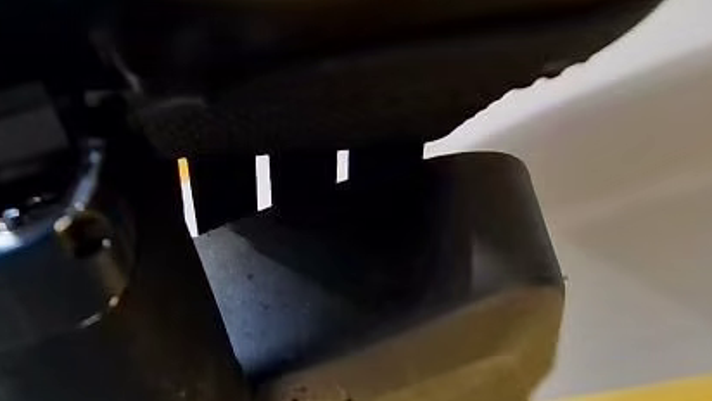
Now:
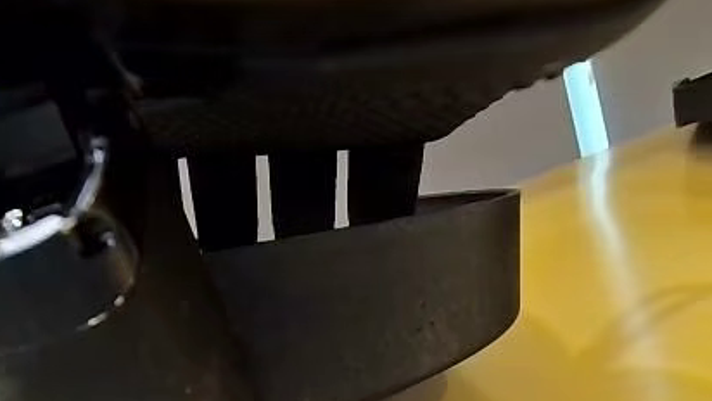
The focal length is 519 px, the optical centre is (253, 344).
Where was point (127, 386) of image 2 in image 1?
on the gripper
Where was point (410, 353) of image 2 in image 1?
moved
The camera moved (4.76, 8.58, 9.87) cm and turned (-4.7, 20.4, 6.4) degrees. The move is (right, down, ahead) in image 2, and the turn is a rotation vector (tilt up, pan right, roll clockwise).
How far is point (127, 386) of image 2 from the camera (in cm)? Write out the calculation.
Same point in image 1: it moves with the camera, so can't triangulate
Depth ≈ 5.6 cm
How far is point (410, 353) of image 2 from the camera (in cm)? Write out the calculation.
Same point in image 1: it moved, so can't triangulate
Depth ≈ 8.1 cm
